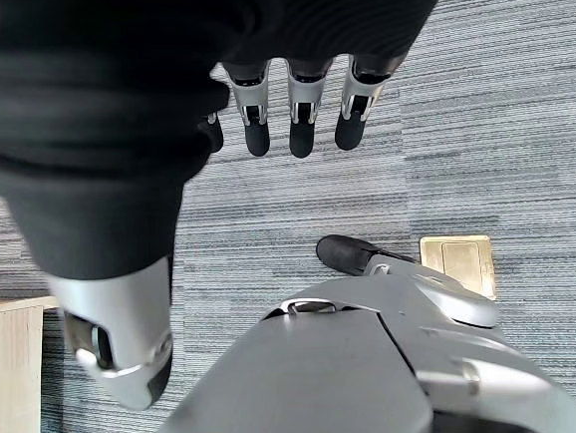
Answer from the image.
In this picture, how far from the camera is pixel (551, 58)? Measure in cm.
56.5 centimetres.
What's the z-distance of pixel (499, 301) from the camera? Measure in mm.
542 millimetres.
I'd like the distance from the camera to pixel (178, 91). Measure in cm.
5.3 centimetres.
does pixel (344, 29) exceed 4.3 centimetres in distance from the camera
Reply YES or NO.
YES.
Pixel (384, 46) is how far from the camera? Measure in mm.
94 millimetres.
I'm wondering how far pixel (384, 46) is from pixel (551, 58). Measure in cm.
66.9 centimetres.
